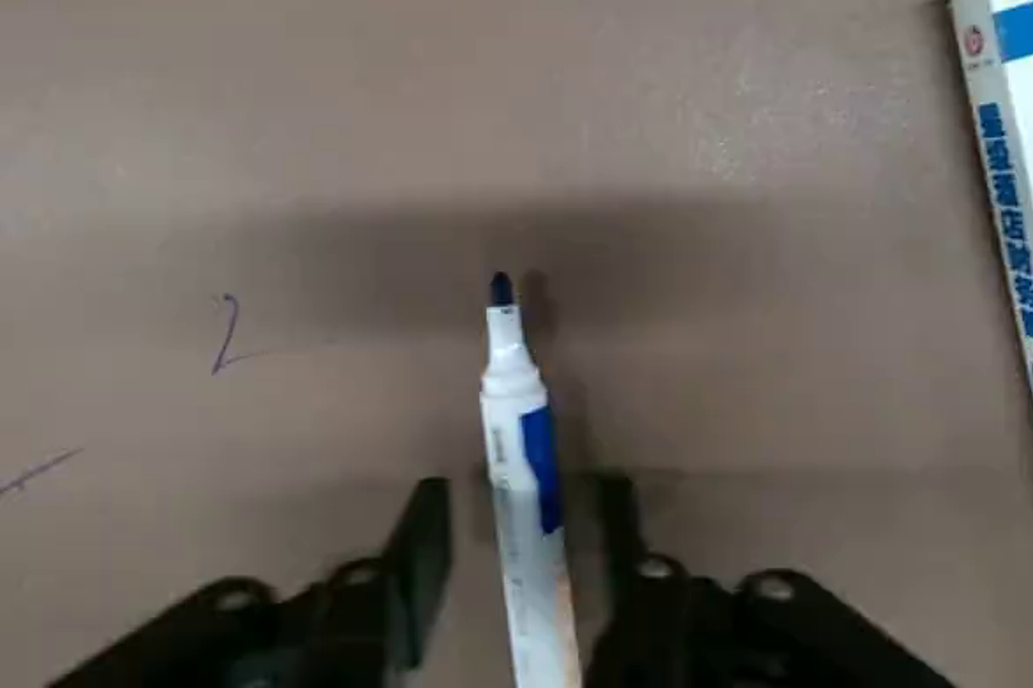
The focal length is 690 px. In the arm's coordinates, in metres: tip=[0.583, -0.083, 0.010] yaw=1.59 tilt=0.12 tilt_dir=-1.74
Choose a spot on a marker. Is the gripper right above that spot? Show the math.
Marker: at (519, 415)
Where the gripper would land: (528, 506)
Offset right in the image ~ 0.000 m
Offset up in the image ~ 0.025 m
Image right, in the arm's axes = (cos(yaw), sin(yaw)) = (cos(1.59), sin(1.59)) = (-0.019, 1.000)
Image up, in the arm's axes = (-sin(yaw), cos(yaw)) = (-1.000, -0.019)
Move = offset right * image right + offset up * image up = 0.000 * (-0.019, 1.000) + 0.025 * (-1.000, -0.019) = (-0.025, 0.000) m
New position = tip + move = (0.583, -0.083) + (-0.025, 0.000) = (0.558, -0.083) m
Distance to move = sqrt((-0.025)**2 + 0.000**2) = 0.025 m
Lined up (within 0.02 m)? 0.025 >= 0.02, so no
